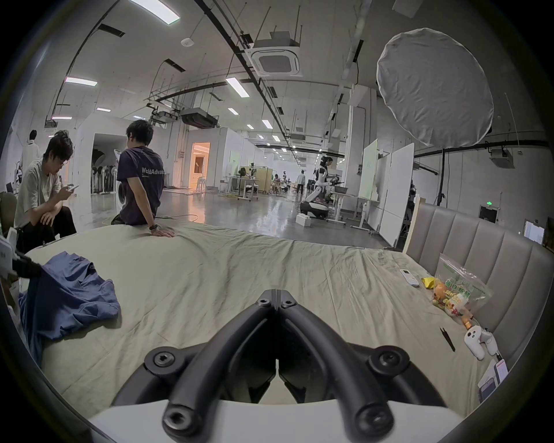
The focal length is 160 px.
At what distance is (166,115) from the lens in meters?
5.01

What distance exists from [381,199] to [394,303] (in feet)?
11.01

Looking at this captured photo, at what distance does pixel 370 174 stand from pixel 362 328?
3934 mm

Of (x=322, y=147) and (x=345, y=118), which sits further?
(x=322, y=147)

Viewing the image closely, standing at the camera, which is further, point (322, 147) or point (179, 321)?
point (322, 147)

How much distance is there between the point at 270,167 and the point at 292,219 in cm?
417.9

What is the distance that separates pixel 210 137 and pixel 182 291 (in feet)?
25.12

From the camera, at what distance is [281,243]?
85.2 cm

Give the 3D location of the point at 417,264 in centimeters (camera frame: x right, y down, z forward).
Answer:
(78.5, 24.2, 67.0)

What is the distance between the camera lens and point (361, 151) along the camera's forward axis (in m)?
4.91

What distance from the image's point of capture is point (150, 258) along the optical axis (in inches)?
19.91

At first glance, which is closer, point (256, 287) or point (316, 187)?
point (256, 287)

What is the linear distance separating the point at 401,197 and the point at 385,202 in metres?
0.73

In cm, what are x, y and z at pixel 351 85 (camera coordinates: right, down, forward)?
(272.7, -498.6, 418.8)

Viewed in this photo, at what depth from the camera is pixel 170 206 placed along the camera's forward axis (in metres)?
3.53

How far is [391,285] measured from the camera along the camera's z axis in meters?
0.52

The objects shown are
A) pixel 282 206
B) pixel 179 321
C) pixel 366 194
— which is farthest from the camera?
pixel 282 206

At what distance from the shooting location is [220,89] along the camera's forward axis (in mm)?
5008

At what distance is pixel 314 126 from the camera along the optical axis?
21.801ft

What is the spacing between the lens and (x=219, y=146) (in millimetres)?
6376

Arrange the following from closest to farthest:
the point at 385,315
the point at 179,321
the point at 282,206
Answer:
1. the point at 179,321
2. the point at 385,315
3. the point at 282,206

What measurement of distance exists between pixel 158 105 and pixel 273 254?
7.57 metres

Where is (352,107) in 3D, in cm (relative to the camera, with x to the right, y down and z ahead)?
(277.3, -420.7, 464.0)
